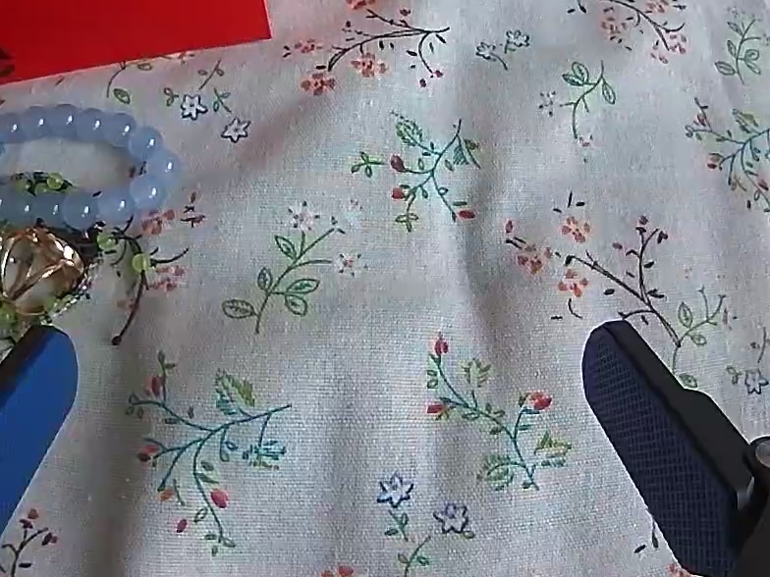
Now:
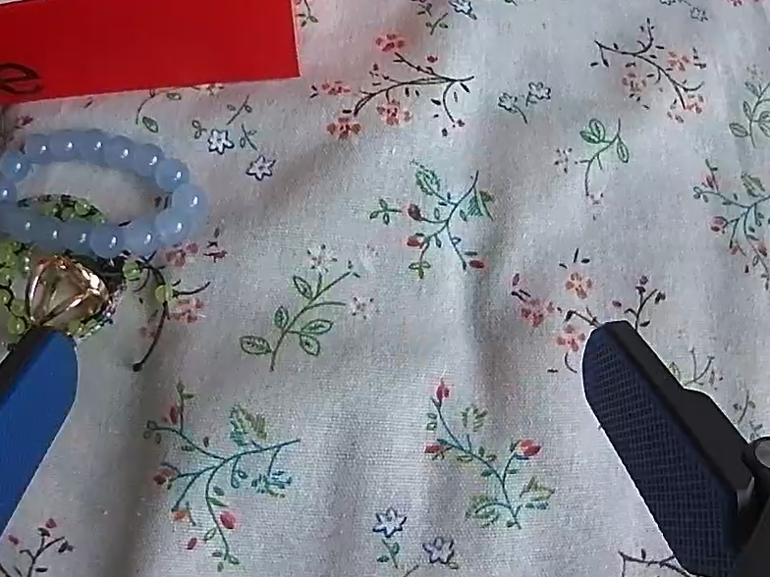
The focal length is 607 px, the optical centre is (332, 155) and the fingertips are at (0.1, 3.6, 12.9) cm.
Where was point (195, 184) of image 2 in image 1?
[170, 150]
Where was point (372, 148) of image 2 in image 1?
[349, 101]
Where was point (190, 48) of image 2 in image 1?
[158, 14]
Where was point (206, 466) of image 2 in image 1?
[192, 439]
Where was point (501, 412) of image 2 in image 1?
[506, 364]
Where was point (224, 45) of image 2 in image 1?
[192, 8]
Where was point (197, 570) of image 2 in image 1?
[190, 556]
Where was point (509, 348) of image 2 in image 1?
[508, 297]
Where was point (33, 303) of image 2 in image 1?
[7, 281]
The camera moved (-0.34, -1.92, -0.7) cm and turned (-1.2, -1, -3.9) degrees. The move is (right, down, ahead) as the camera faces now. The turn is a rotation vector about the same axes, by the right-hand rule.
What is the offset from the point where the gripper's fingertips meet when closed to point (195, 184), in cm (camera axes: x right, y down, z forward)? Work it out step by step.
Same point in image 1: (170, 150)
Lens distortion: small
Corrected for the turn = (170, 150) rotated by (1.2, 1, 3.9) degrees = (182, 127)
Disparity in y = 127 - 184 = -57 px
Pixels from centre = 127 - 155 = -28 px
Depth = (focal length * move down - pixels from centre * move ahead) / disparity = (607 * (-1.92) - (-28) * (-0.7)) / (-57) = (-1165.44 - 19.6) / (-57) = -1185.04 / (-57) = 20.8 cm
Right of the camera = (x - centre x) * depth / focal length = (195 - 332) * 20.8 / 607 = -4.7 cm
Down from the camera = (y - centre y) * depth / focal length = (184 - 155) * 20.8 / 607 = 1.0 cm
From the fingertips = (right, down, depth) - fingertips = (-4.7, 1.0, 20.8) - (0.1, 3.6, 12.9) = (-4.8, -2.6, 7.9) cm
Between the fingers? no
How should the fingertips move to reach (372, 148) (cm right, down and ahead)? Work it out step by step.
Same point in image 1: (349, 101)
Lens distortion: small
Corrected for the turn = (349, 101) rotated by (1.2, 1, 3.9) degrees = (364, 90)
Disparity in y = 90 - 148 = -58 px
Pixels from centre = 90 - 155 = -65 px
Depth = (focal length * move down - pixels from centre * move ahead) / disparity = (607 * (-1.92) - (-65) * (-0.7)) / (-58) = (-1165.44 - 45.5) / (-58) = -1210.94 / (-58) = 20.9 cm
Right of the camera = (x - centre x) * depth / focal length = (372 - 332) * 20.9 / 607 = 1.4 cm
Down from the camera = (y - centre y) * depth / focal length = (148 - 155) * 20.9 / 607 = -0.2 cm
From the fingertips = (right, down, depth) - fingertips = (1.4, -0.2, 20.9) - (0.1, 3.6, 12.9) = (1.3, -3.8, 8.0) cm
Between the fingers? no
